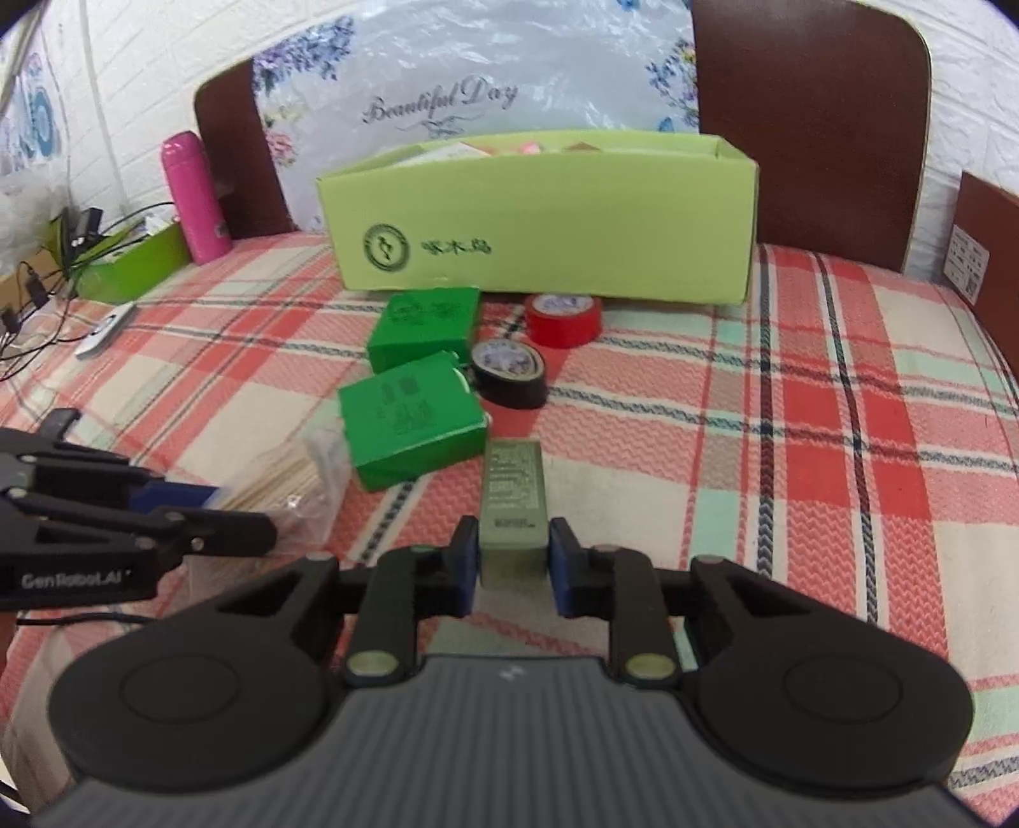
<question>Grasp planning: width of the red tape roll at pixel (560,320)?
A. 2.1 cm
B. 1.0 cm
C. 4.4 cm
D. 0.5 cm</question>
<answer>C</answer>
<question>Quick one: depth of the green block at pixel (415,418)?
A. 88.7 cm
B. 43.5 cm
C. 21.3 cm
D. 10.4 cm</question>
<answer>C</answer>
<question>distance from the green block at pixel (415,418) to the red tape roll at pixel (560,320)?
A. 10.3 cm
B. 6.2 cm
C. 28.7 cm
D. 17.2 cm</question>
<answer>A</answer>
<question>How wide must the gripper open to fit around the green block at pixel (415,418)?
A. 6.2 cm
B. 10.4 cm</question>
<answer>A</answer>
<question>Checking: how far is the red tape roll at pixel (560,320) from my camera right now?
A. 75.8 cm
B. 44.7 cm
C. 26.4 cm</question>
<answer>C</answer>
